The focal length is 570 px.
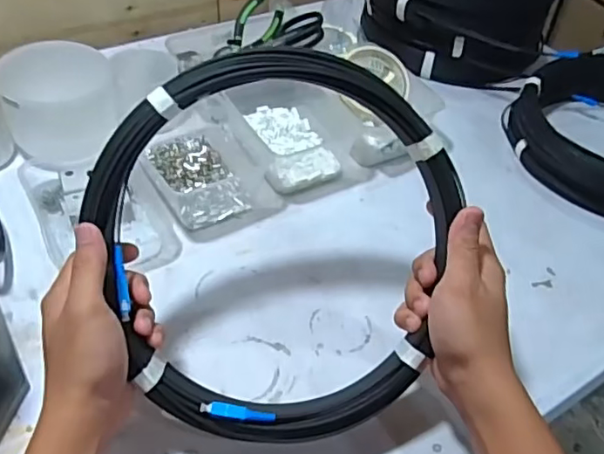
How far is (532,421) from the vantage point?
369mm

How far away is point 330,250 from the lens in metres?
0.61

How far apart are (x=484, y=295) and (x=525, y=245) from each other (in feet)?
0.87

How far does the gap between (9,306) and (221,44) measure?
44.0 cm

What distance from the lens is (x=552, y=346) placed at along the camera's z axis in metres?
0.53

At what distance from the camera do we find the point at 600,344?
0.54 metres

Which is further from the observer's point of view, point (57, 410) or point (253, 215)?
point (253, 215)

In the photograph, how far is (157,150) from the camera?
2.258 ft

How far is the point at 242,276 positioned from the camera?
58.3 centimetres

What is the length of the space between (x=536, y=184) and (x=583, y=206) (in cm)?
6.0

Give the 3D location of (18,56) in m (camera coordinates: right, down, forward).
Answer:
(-0.306, -0.184, 0.632)

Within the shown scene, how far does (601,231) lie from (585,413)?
0.80 meters

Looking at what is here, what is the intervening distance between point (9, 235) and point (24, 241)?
0.02 meters

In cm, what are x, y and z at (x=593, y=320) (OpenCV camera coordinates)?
(28.8, 9.3, 56.1)

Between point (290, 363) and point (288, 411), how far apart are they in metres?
0.10

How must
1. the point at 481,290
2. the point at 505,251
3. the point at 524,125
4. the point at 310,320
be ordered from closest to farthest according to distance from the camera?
the point at 481,290, the point at 310,320, the point at 505,251, the point at 524,125

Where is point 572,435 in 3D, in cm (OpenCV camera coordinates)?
(59.8, 46.0, 125.2)

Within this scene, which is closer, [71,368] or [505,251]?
[71,368]

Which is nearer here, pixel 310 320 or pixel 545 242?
pixel 310 320

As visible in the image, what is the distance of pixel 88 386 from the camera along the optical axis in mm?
359

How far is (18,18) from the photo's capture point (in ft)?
2.92

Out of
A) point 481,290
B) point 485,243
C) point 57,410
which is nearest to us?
point 57,410

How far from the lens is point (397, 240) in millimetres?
621
